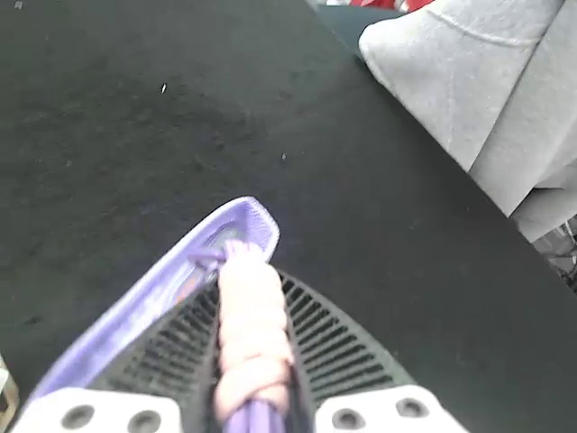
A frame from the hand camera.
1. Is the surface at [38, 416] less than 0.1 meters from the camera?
yep
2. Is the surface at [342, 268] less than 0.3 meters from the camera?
nope
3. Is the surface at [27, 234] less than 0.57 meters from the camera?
yep
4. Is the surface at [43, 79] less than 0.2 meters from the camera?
nope
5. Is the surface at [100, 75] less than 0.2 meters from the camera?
nope
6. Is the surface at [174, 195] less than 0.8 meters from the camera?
yep
